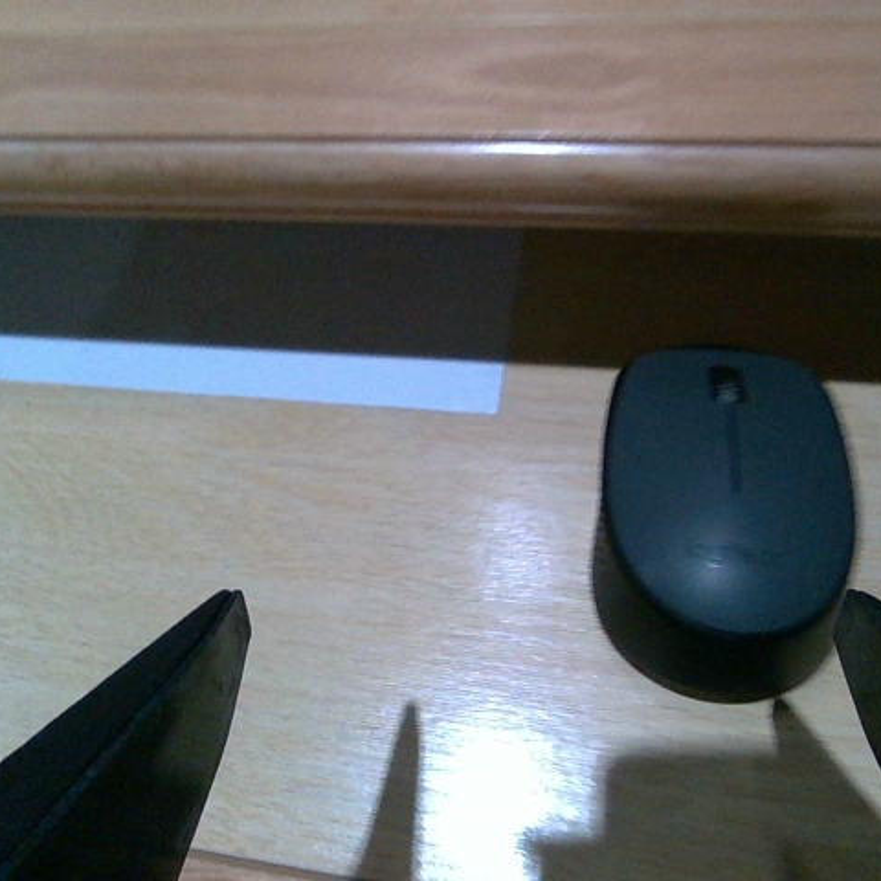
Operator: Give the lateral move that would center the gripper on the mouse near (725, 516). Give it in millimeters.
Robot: 49 mm right
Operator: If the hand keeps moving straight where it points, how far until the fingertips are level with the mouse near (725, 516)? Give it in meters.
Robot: 0.056 m
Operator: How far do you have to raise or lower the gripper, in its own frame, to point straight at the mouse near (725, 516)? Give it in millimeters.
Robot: 23 mm down
